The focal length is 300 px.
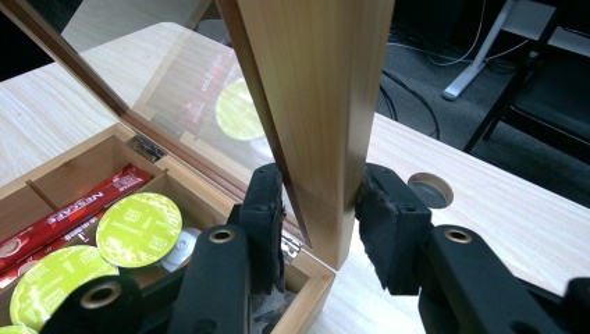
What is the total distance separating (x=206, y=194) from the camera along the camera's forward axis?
0.22 m

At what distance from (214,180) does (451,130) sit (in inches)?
55.21

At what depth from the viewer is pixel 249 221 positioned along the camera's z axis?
0.231 ft

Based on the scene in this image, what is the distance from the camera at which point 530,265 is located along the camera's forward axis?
10.97 inches

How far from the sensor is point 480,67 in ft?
5.55

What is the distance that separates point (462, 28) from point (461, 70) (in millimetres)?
230

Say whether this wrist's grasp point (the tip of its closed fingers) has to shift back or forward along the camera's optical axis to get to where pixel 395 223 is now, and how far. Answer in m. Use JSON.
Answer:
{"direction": "back", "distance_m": 0.037}

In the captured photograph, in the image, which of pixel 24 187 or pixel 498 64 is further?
pixel 498 64

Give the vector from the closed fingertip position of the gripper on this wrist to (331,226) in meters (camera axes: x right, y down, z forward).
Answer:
(0.005, 0.014, 0.000)

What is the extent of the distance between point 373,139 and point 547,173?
1272mm

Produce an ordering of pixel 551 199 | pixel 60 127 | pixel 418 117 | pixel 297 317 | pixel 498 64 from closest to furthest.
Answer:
pixel 297 317, pixel 551 199, pixel 60 127, pixel 418 117, pixel 498 64

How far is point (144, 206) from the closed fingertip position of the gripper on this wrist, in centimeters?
15.1

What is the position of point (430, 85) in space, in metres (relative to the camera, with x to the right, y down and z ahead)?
(0.730, -0.438, 1.605)

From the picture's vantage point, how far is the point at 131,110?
0.25 meters

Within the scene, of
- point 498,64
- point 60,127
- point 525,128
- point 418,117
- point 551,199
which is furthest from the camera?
point 498,64

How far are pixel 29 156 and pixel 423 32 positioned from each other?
72.04 inches

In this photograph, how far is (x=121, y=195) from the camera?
0.788 ft

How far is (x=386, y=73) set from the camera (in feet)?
5.47

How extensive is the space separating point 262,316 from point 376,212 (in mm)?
133

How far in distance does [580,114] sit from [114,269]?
1.06 m

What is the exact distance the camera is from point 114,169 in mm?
274

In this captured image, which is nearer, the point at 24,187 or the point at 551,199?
the point at 24,187

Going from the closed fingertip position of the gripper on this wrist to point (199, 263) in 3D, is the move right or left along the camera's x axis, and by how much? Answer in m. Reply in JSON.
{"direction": "left", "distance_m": 0.027}

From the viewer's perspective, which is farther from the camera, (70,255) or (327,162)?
(70,255)

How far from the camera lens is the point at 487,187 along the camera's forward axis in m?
0.34

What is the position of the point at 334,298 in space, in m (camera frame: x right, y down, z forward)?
(0.034, 0.109, 0.251)

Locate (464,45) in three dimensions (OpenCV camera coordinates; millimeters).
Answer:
(988, -711, 1740)
